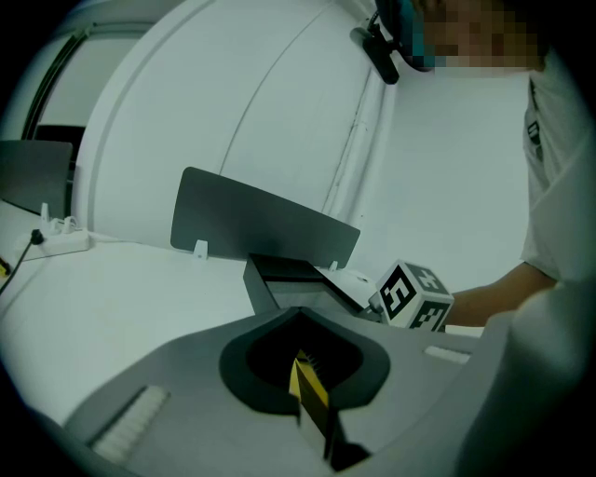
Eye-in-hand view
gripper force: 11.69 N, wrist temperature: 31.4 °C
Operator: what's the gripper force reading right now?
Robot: 11.69 N
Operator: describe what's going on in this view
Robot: a wide fisheye view looks past the gripper over a white table, with grey divider panels and a pale wall behind it. a dark open box sits on the table, and there's a power strip with a plug off to the left. on the right, a person in a white top with a blurred face has an arm reaching in beside a cube covered in black and white markers.
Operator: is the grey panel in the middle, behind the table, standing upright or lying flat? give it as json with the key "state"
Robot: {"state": "upright"}
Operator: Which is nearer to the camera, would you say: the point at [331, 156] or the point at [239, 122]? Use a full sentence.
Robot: Between the point at [239, 122] and the point at [331, 156], the nearer to the camera turns out to be the point at [239, 122].
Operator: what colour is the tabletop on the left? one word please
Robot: white
